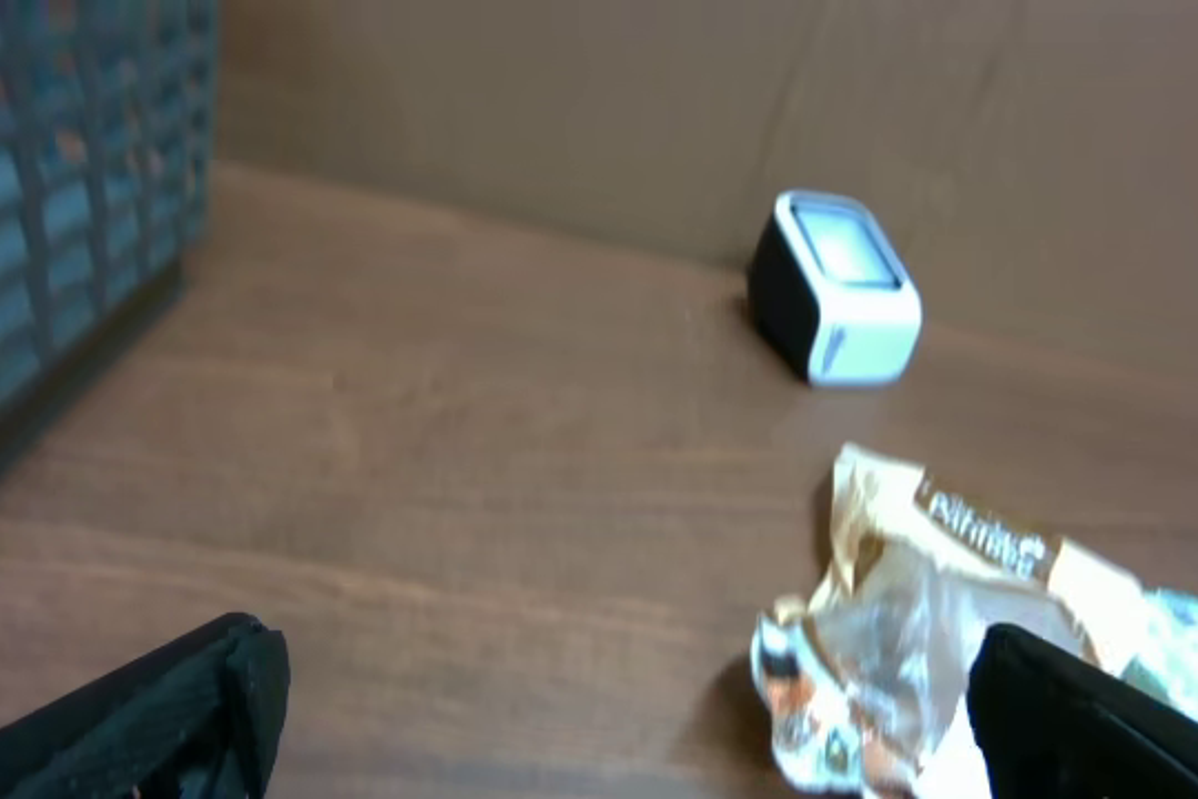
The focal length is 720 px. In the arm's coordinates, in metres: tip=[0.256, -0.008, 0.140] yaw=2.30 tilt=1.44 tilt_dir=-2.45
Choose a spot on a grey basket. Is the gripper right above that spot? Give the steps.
Grey basket: at (56, 87)
Going straight down, the gripper lands: below the image
Gap right in the image ≈ -0.184 m
Gap up in the image ≈ 0.186 m
Image right, in the arm's axes = (cos(yaw), sin(yaw)) = (cos(2.30), sin(2.30)) = (-0.666, 0.746)
Image up, in the arm's axes = (-sin(yaw), cos(yaw)) = (-0.746, -0.666)
Move = gap right × image right + gap up × image up = -0.184 × (-0.666, 0.746) + 0.186 × (-0.746, -0.666) = (-0.016, -0.261) m
Target = tip + move = (0.256, -0.008) + (-0.016, -0.261) = (0.240, -0.269) m
Length of the move = √((-0.016)² + (-0.261)²) = 0.261 m
Lined up (within 0.02 m)? 0.261 ≥ 0.02, so no
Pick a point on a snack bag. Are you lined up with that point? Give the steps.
Snack bag: at (943, 569)
Going straight down, the gripper lands: below the image
Gap right in the image ≈ 0.167 m
Gap up in the image ≈ 0.150 m
Image right, in the arm's axes = (cos(yaw), sin(yaw)) = (cos(2.30), sin(2.30)) = (-0.666, 0.746)
Image up, in the arm's axes = (-sin(yaw), cos(yaw)) = (-0.746, -0.666)
Move = gap right × image right + gap up × image up = 0.167 × (-0.666, 0.746) + 0.150 × (-0.746, -0.666) = (-0.223, 0.025) m
Target = tip + move = (0.256, -0.008) + (-0.223, 0.025) = (0.033, 0.017) m
Length of the move = √((-0.223)² + 0.025²) = 0.224 m
Lined up (within 0.02 m)? 0.224 ≥ 0.02, so no
